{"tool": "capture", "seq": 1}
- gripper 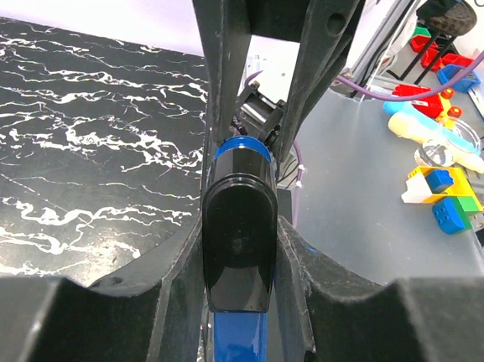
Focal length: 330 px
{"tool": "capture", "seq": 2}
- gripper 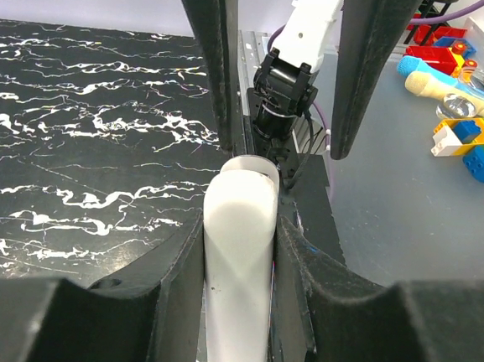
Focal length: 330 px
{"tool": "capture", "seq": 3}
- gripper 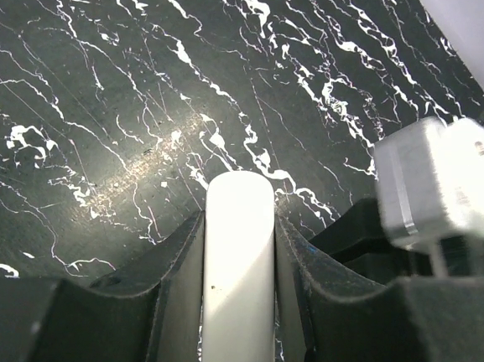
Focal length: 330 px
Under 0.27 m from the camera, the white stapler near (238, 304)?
yes

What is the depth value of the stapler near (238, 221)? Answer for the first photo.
0.116 m

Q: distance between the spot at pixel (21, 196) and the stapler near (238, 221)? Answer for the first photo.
0.442 m

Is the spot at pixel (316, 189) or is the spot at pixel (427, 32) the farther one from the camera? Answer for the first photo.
the spot at pixel (427, 32)

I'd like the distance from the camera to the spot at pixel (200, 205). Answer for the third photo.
0.368 m

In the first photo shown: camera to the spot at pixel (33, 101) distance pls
0.529 m

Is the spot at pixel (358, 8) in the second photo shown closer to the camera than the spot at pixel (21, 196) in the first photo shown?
yes

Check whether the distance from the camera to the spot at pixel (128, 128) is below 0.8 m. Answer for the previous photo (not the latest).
yes

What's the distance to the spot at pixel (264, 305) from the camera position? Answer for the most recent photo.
0.123 m

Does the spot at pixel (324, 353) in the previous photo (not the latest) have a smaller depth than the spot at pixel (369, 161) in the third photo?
yes

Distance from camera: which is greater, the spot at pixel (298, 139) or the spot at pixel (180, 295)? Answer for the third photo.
the spot at pixel (298, 139)

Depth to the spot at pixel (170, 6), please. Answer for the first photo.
0.624 m

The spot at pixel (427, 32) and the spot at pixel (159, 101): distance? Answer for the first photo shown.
2.774 m

